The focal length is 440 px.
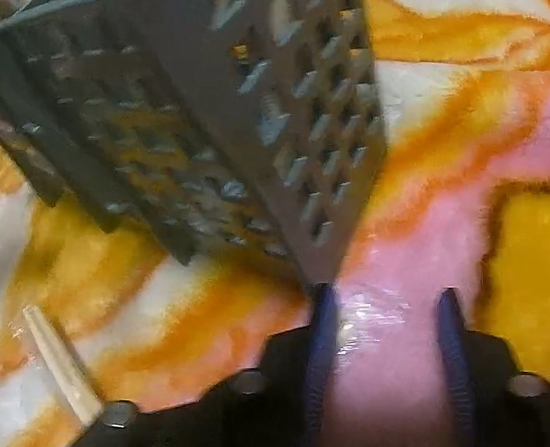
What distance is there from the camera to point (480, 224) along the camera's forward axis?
0.415 feet

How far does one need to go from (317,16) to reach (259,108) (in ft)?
0.095

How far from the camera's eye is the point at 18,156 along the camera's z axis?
18.6 centimetres

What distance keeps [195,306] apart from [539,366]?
0.367ft

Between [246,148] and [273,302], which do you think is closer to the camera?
[246,148]

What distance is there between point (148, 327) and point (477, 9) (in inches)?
8.17

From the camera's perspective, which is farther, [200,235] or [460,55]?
[460,55]

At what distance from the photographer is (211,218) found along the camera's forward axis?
0.123m

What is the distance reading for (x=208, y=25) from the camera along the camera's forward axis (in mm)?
64

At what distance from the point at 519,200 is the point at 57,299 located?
192 millimetres

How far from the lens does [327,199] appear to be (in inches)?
4.69

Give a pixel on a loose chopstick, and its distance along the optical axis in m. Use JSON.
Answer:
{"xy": [65, 367], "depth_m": 0.149}

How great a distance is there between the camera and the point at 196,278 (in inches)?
6.16

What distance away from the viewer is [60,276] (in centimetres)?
18.6

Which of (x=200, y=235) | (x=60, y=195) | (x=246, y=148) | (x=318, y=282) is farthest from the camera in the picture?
(x=60, y=195)

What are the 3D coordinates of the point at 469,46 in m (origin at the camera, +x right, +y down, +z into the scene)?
(0.084, -0.080, 0.170)

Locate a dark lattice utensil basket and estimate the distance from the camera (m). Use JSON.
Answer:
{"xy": [249, 69], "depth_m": 0.078}

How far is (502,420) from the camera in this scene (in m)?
0.069

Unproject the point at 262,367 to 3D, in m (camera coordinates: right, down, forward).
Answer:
(-0.004, 0.032, 0.095)
